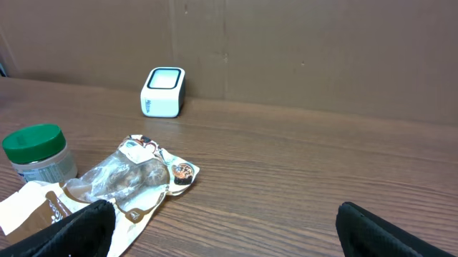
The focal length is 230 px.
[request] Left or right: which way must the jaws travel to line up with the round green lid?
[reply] Easy: left.
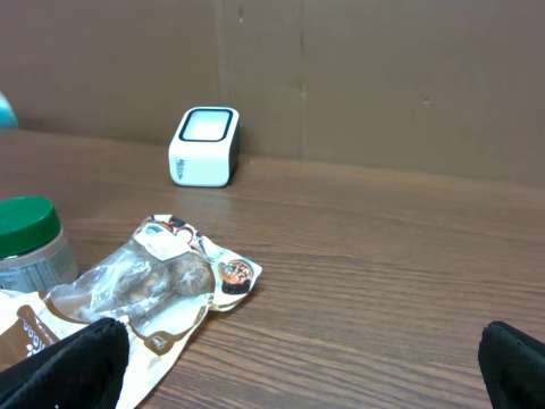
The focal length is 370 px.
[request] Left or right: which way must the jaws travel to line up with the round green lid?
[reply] Easy: left.
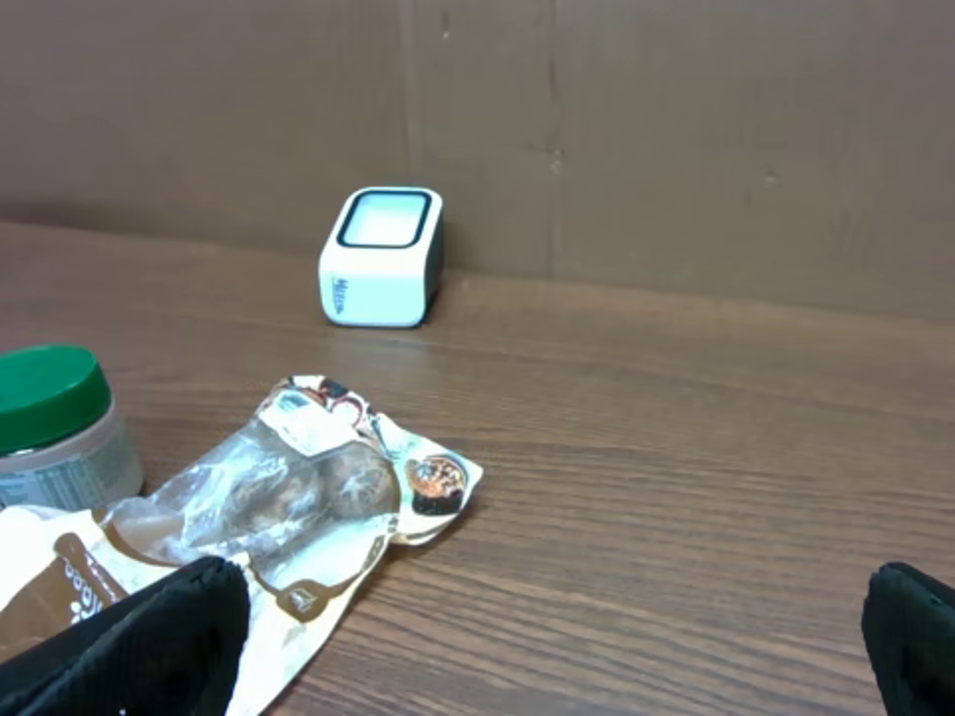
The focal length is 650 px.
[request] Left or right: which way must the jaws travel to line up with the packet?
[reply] Easy: left.
